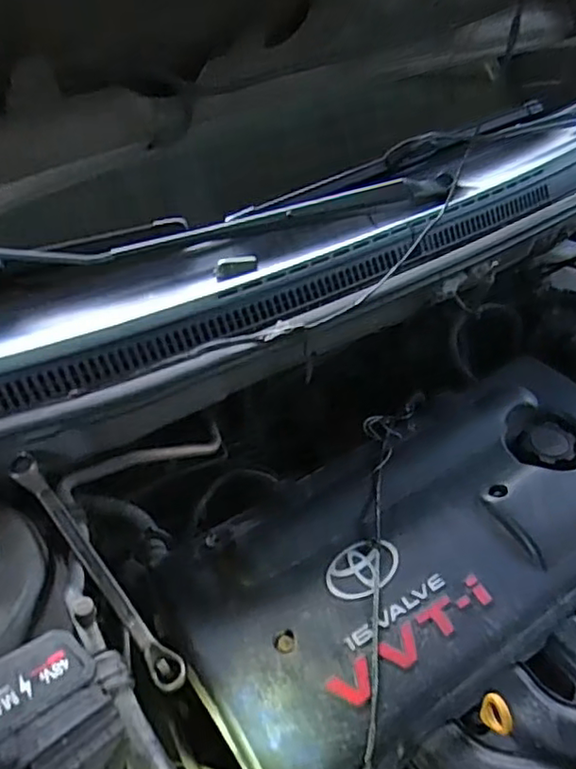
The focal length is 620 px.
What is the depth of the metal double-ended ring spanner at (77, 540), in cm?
56.5
